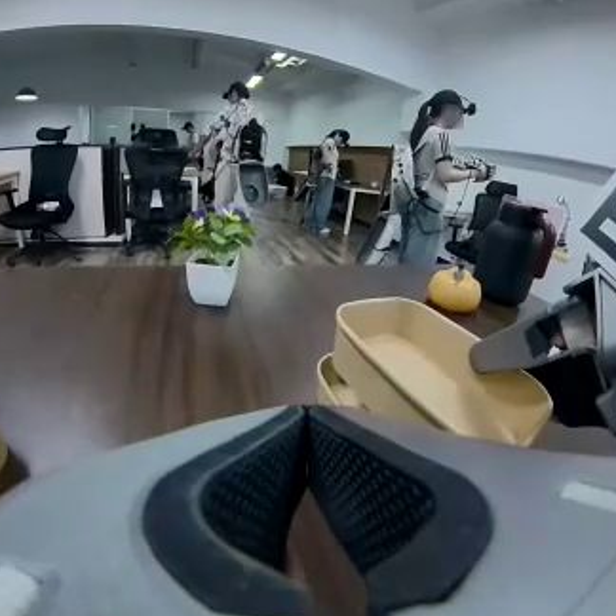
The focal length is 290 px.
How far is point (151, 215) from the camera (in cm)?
228.8
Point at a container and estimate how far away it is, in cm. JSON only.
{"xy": [404, 358], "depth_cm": 26.3}
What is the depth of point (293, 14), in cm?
229.6
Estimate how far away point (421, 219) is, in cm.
174.6
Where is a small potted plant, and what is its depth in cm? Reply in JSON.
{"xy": [213, 240], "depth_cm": 37.2}
